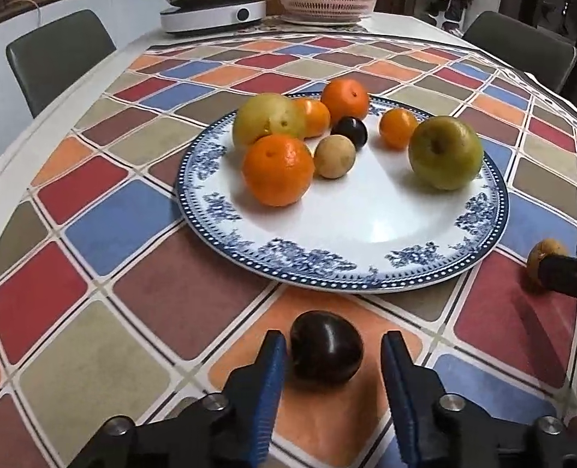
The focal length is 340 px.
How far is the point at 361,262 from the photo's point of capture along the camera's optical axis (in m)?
0.152

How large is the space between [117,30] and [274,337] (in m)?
2.021

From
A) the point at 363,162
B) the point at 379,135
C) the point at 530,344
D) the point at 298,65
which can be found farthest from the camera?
the point at 298,65

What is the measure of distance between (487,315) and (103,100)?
1.509ft

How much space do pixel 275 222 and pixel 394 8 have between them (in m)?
2.454

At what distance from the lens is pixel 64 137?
29.7 centimetres

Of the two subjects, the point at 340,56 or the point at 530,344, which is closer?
the point at 530,344

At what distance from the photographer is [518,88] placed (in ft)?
1.368

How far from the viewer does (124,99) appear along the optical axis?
0.354m

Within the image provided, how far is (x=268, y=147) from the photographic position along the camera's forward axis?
0.571 feet

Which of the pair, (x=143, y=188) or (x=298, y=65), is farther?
(x=298, y=65)

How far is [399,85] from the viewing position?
13.91 inches

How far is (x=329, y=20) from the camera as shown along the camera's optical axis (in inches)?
24.45

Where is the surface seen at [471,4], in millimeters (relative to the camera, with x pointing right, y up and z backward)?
(1071, 1475, -1502)

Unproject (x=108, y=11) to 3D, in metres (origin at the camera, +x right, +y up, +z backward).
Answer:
(-0.999, 1.180, -1.304)

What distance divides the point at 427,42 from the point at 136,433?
2.552 ft

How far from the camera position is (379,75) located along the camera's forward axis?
14.95 inches

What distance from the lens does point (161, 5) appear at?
1.425 meters

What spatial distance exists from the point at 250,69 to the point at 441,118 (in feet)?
0.966

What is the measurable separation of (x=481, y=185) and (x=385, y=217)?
77mm

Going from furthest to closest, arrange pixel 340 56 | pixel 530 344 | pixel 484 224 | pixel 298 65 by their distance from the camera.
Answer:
pixel 340 56
pixel 298 65
pixel 484 224
pixel 530 344

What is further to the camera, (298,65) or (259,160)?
(298,65)

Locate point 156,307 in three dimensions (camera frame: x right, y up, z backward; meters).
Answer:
(-0.064, -0.034, -0.149)
